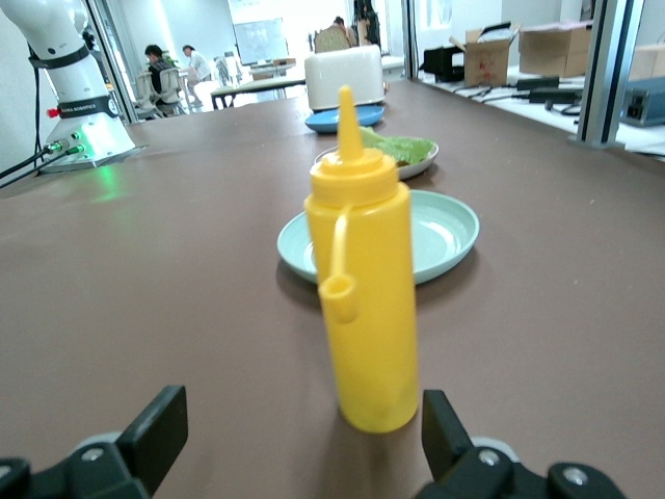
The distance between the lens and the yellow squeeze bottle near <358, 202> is 16 centimetres.
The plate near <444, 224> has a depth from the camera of 42 centimetres.
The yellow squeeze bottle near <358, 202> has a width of 4 centimetres.
